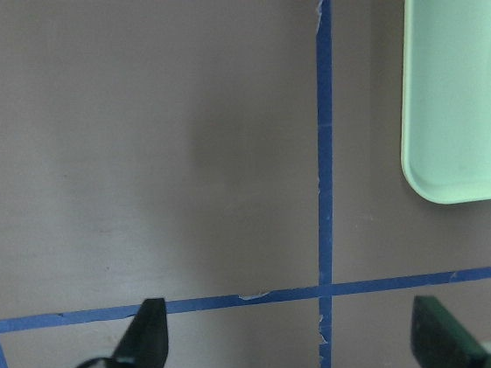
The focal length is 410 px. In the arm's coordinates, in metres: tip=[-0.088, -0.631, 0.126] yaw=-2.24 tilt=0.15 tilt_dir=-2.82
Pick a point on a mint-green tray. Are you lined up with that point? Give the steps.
Mint-green tray: pixel (466, 113)
Where the gripper would land: (256, 213)
Gap right in the image ≈ 0.141 m
Gap up in the image ≈ 0.065 m
Image right, in the arm's axes = (cos(yaw), sin(yaw)) = (cos(-2.24), sin(-2.24)) = (-0.620, -0.784)
Image up, in the arm's axes = (-sin(yaw), cos(yaw)) = (0.784, -0.620)
Move = gap right * image right + gap up * image up = 0.141 * (-0.620, -0.784) + 0.065 * (0.784, -0.620) = (-0.036, -0.151) m
Goal = tip + move = (-0.088, -0.631) + (-0.036, -0.151) = (-0.124, -0.782) m
Distance to move = sqrt((-0.036)^2 + (-0.151)^2) = 0.155 m
Lined up (within 0.02 m)? 0.155 >= 0.02, so no
